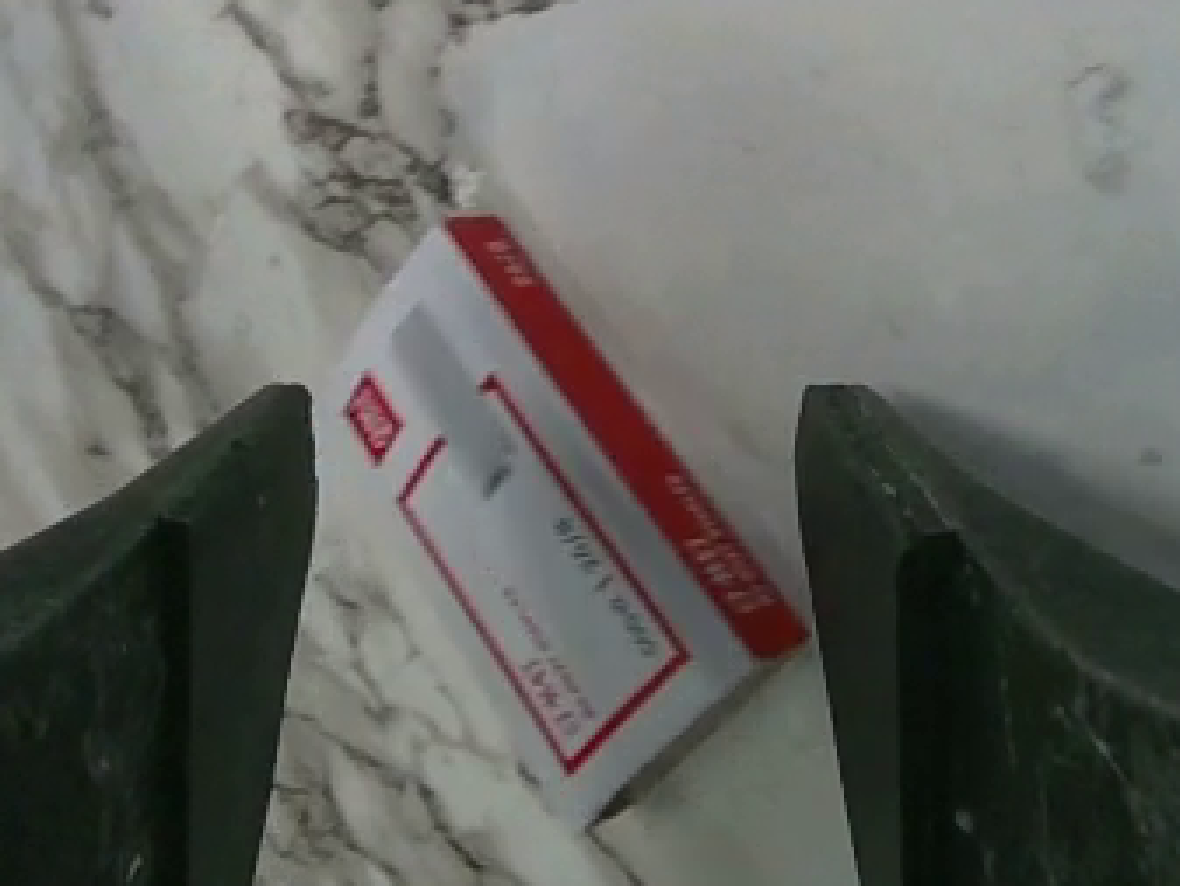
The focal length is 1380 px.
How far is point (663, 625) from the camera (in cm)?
15.6
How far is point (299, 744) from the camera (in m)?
0.218
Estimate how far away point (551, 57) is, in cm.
17.8
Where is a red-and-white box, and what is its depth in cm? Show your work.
Location: (565, 565)
Endpoints: (371, 310), (694, 737)
Size in pixels = √((694 − 371)² + (737 − 310)²) = 535 px
Physical size ≈ 6.8 cm
Depth = focal length × physical size ÷ size in pixels = 1380 × 6.8 ÷ 535 = 17.5 cm
